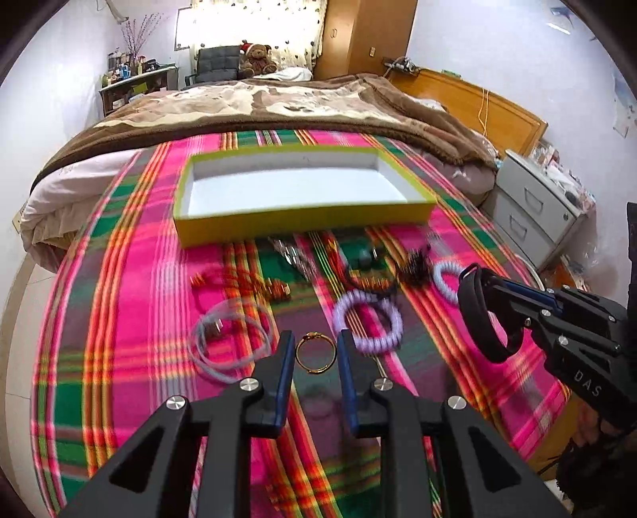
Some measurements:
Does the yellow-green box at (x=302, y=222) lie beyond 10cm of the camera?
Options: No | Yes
Yes

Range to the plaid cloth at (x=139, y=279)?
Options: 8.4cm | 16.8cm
16.8cm

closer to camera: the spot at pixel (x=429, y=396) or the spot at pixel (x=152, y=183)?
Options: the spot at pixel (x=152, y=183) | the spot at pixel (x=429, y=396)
the spot at pixel (x=429, y=396)

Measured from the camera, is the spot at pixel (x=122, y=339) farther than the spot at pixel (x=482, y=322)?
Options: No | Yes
Yes

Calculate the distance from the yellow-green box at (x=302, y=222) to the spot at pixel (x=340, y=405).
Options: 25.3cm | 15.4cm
15.4cm

